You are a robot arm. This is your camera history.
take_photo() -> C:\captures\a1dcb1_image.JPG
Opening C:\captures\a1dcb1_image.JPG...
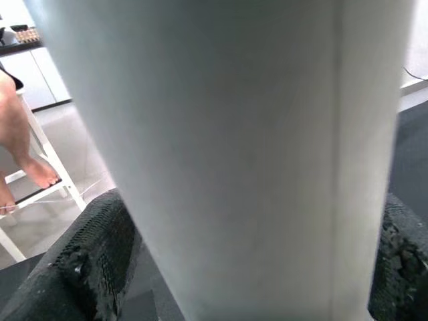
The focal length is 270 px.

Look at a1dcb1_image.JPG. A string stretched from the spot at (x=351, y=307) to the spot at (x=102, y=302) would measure 0.062 m.
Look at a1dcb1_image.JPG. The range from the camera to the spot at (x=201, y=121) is 0.049 m.
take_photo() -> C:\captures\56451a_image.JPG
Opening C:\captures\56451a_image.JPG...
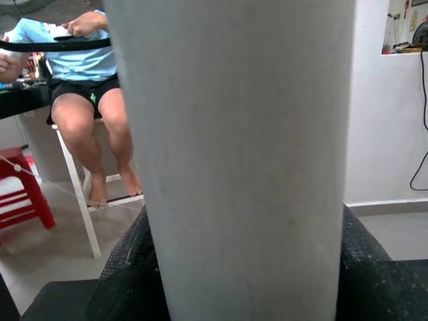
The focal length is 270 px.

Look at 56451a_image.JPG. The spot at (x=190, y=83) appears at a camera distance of 0.057 m.
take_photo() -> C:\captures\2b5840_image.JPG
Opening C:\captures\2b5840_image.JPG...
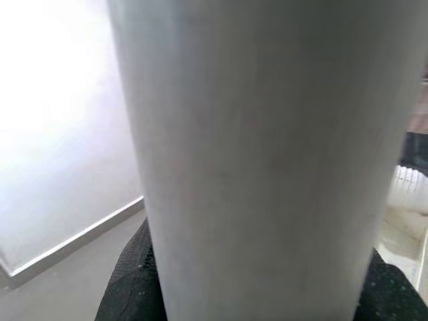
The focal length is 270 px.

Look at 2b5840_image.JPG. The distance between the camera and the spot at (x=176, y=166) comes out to 0.062 m.
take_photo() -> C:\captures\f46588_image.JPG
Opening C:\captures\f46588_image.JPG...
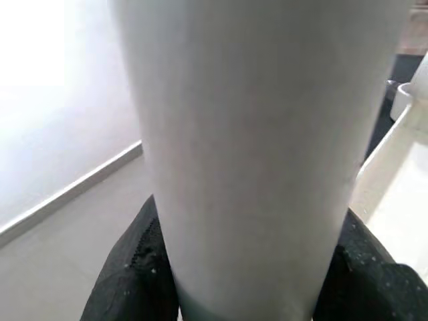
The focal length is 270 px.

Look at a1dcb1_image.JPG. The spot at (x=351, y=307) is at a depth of 0.068 m.
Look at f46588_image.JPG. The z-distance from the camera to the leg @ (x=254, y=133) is 0.053 m.
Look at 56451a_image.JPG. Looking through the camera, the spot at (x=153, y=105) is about 0.061 m away.
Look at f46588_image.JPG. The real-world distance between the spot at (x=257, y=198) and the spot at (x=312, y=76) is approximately 0.026 m.
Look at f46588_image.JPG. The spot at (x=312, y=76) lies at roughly 0.048 m from the camera.
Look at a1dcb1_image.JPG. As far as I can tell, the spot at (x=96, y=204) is 0.076 m from the camera.
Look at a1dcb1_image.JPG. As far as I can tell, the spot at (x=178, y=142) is 0.052 m from the camera.
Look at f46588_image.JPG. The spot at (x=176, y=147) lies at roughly 0.060 m from the camera.
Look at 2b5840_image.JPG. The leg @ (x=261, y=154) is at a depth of 0.059 m.
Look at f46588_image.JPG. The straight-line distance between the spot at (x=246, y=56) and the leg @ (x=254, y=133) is 0.014 m.
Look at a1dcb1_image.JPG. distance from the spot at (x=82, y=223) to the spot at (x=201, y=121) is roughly 0.043 m
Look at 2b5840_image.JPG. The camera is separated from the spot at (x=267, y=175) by 0.060 m.
